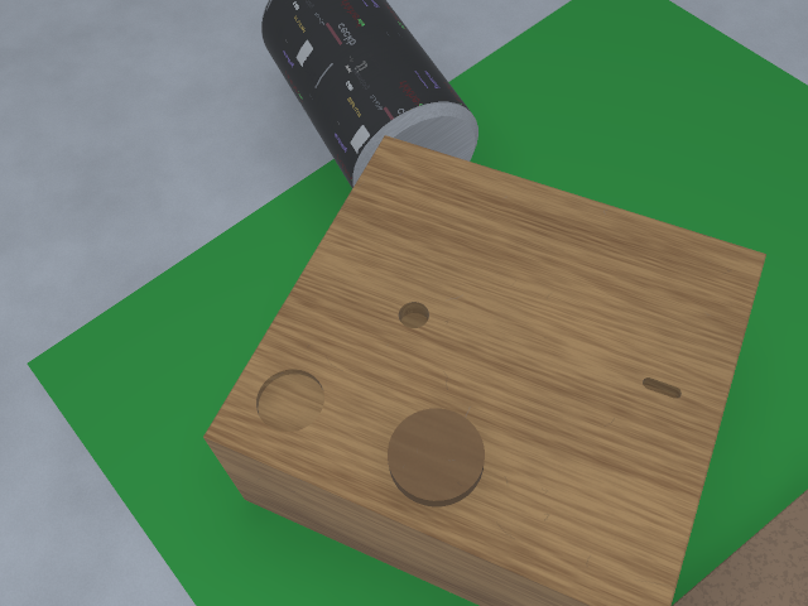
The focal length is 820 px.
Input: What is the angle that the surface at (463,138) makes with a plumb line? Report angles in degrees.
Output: 0 degrees
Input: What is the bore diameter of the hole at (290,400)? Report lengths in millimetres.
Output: 24 mm
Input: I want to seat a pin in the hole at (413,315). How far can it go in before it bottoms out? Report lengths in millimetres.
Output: 8 mm
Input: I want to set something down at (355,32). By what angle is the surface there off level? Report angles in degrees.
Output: 3 degrees
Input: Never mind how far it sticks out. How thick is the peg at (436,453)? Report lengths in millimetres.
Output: 32 mm
